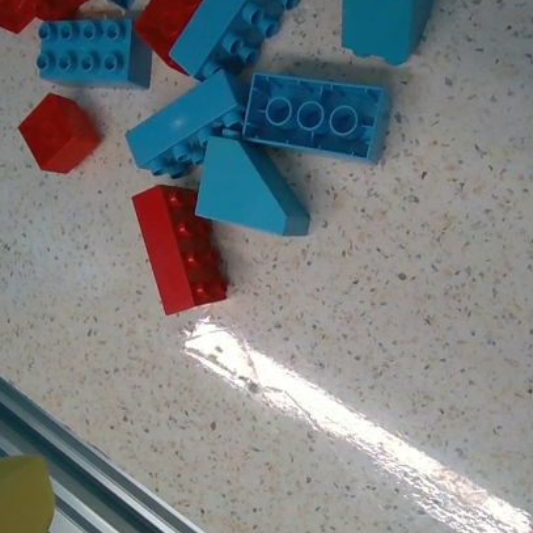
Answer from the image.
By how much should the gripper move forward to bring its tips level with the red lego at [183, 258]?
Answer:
16.7 centimetres
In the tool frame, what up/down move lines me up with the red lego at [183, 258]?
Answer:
down by 2.7 centimetres
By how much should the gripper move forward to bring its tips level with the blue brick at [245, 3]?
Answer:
19.7 centimetres
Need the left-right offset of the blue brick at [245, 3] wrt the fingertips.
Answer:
left by 2.5 centimetres
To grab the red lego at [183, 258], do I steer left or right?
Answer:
left
